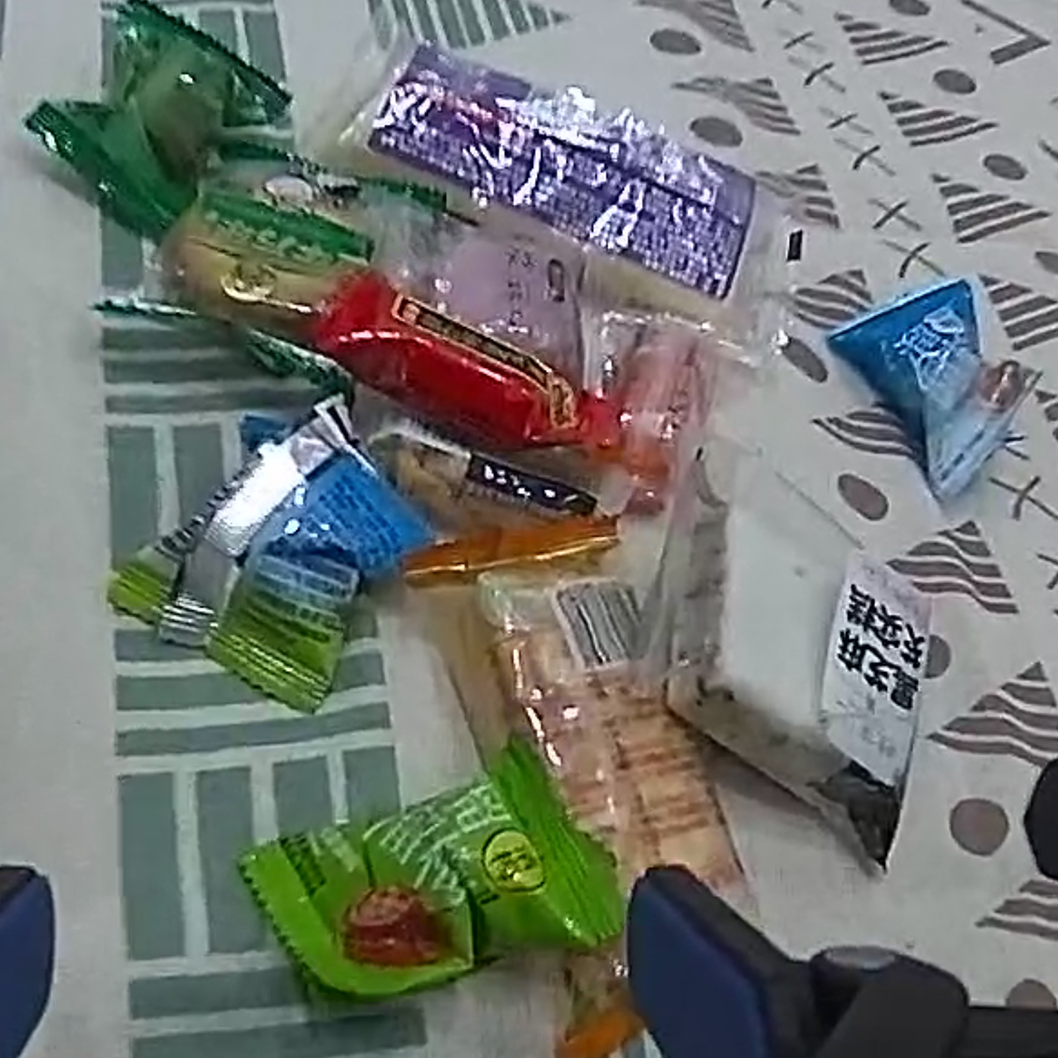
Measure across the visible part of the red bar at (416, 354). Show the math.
Actual span ≈ 6.9 cm
Edges: (319, 301), (598, 454)
Apparent span = √((598 - 319)² + (454 - 301)²) = 318 px
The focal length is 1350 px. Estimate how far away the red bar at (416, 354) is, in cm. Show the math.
Depth = focal length × actual span / apparent span = 1350 × 6.9 / 318 = 29.3 cm
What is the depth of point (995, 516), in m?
0.338
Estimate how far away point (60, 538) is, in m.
0.278
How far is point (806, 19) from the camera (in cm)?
45.8
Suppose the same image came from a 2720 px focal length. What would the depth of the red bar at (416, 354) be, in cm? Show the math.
Depth = focal length × actual span / apparent span = 2720 × 6.9 / 318 = 59.0 cm
